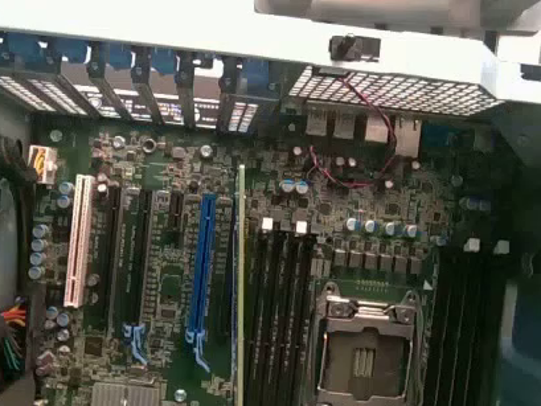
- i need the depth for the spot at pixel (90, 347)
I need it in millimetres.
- 333 millimetres.
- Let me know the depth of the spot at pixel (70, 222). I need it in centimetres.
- 33.4 centimetres.
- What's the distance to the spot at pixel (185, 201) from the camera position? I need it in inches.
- 13.6 inches.
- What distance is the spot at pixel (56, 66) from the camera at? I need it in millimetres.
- 235 millimetres.
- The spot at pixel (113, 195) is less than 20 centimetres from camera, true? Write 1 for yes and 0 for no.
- 0
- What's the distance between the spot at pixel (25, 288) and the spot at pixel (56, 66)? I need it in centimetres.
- 16.3 centimetres.
